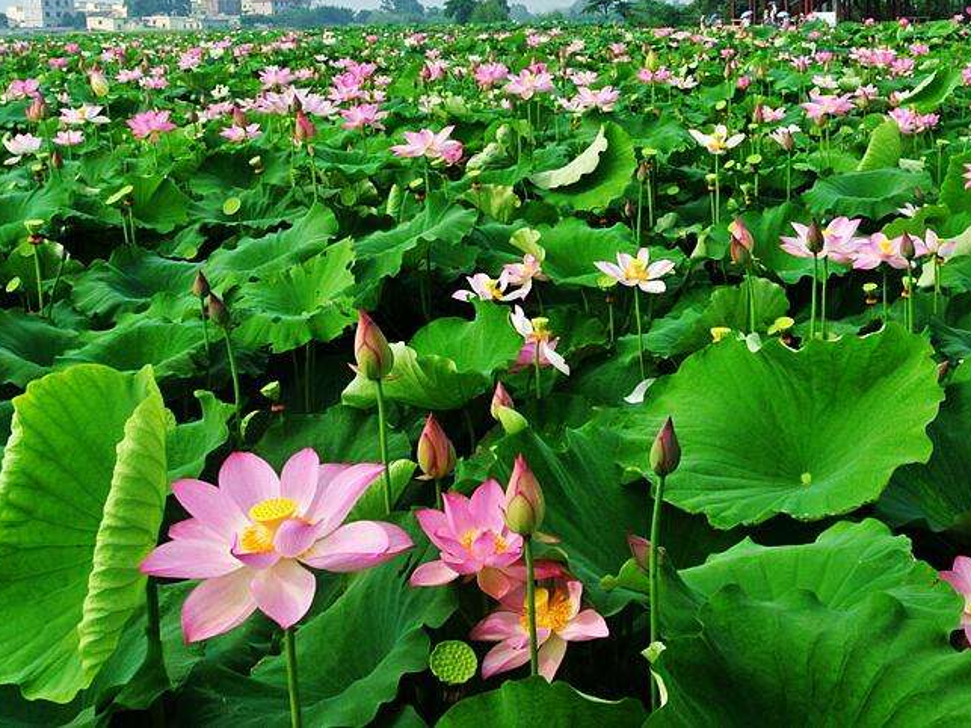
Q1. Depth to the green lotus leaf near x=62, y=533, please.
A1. 78.1 in

